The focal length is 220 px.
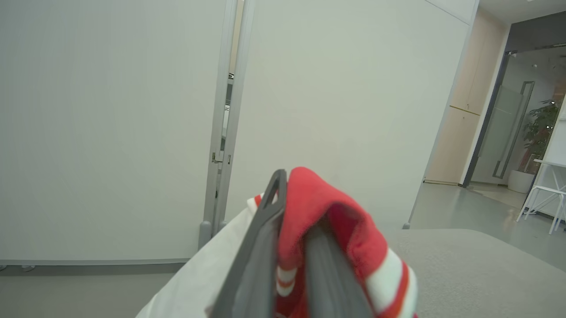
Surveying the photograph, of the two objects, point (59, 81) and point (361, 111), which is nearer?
point (59, 81)

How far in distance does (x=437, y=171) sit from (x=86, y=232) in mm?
3833

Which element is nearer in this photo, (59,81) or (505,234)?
(59,81)

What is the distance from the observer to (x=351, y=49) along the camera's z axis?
32.33 inches

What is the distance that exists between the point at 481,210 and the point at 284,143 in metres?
2.842

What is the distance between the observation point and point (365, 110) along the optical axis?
901 mm

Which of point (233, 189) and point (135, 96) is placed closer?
point (135, 96)

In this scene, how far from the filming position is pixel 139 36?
2.049 ft

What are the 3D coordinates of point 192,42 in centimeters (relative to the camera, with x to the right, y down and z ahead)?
(-28.2, -36.2, 67.0)

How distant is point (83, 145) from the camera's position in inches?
25.57

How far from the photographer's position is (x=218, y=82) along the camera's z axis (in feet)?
2.372

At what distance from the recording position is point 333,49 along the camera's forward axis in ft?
2.629

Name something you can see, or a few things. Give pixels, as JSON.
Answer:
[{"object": "cloth", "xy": [336, 220]}]

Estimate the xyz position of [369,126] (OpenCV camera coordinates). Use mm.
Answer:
(372, -135, 923)

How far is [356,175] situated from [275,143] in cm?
40.5

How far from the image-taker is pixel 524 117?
3.314 metres

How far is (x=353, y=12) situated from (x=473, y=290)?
36.31 inches

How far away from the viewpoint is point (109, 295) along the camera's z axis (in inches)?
26.89
